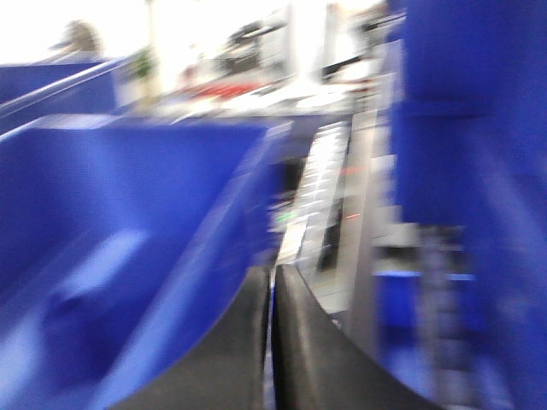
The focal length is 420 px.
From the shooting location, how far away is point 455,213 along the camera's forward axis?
21.58 inches

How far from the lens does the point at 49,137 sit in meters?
0.56

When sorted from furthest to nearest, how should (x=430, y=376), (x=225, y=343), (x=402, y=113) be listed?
(x=402, y=113), (x=430, y=376), (x=225, y=343)

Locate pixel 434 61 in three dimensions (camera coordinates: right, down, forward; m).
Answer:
(0.183, -0.148, 0.483)

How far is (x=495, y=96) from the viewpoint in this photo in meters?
0.42

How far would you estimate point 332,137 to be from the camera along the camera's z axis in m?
0.92

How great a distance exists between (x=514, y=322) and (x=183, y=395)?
35.0cm

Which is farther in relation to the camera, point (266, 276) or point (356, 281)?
point (356, 281)

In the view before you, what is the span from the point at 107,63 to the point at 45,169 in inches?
16.65

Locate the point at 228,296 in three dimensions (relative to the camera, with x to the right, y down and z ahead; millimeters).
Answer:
(-37, 88, 356)

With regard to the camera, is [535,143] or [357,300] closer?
[535,143]

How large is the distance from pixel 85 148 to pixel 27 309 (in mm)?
207

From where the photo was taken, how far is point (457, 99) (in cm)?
48.7

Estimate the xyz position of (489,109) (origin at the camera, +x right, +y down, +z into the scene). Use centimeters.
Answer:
(21.7, -8.3, 42.9)

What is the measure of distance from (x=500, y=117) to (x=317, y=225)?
0.28 metres

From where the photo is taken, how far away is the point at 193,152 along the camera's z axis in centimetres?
52.8

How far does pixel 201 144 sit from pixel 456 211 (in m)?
0.34

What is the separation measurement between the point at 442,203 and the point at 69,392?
18.29 inches

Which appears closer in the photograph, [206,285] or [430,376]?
[206,285]

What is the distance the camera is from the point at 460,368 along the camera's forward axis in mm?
393

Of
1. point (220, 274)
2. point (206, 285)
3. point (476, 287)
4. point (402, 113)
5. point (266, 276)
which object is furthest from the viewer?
point (402, 113)

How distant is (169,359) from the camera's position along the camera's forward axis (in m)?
0.23

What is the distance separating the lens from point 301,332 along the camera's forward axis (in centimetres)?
8.5
